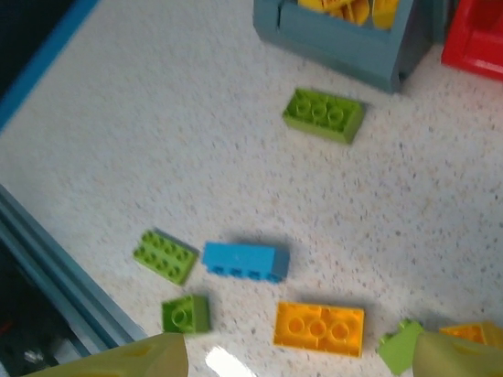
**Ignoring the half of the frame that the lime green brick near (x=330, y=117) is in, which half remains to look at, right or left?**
left

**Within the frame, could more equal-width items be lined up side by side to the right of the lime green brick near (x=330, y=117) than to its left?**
no

